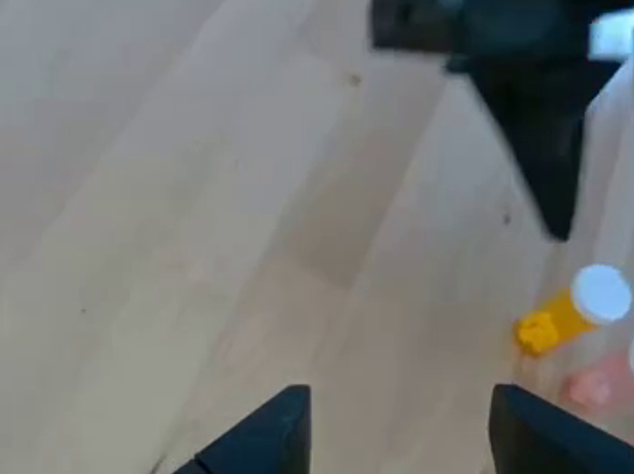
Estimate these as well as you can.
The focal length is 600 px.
(1) Suppose the image is cut down the middle and the two halves trade places. Would the pale yellow bottle at (589, 306) then sit in the right-hand half?
Solution: no
(2) If this photo were flipped vertically, would the pale yellow bottle at (589, 306) appear on the left or right side of the gripper?
Solution: right
